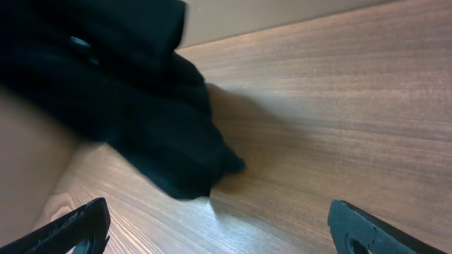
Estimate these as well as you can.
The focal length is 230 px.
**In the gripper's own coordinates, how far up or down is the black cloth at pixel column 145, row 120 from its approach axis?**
Shift 4 centimetres down.

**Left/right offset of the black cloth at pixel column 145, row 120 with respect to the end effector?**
Probably 10 centimetres to the left.

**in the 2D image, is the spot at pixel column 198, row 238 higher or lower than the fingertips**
The spot at pixel column 198, row 238 is lower in the 2D image.

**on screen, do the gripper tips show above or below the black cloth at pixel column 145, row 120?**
In the photo, the gripper tips are below the black cloth at pixel column 145, row 120.

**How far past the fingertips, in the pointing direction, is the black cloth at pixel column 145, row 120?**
Close to 18 centimetres.

